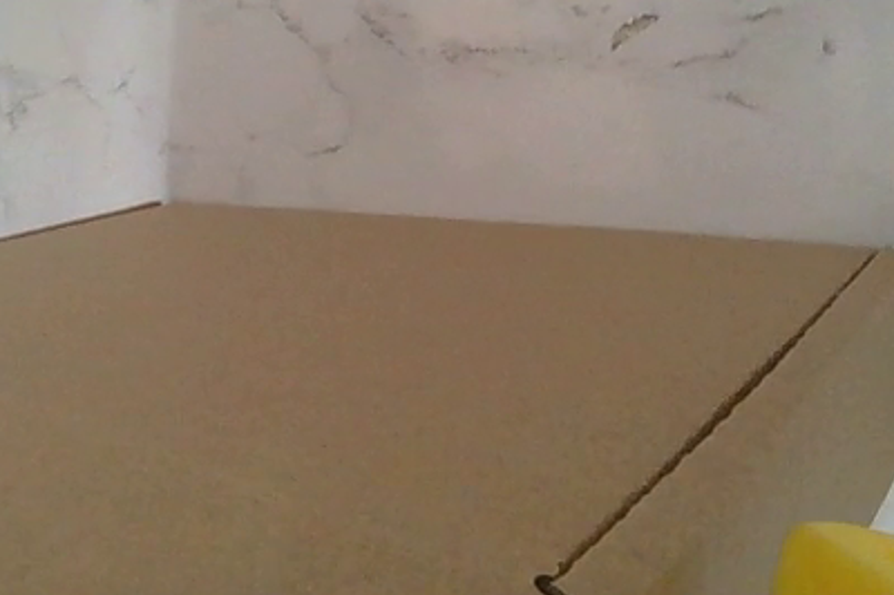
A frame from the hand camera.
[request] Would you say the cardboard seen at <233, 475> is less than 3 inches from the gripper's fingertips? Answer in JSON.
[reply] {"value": true}
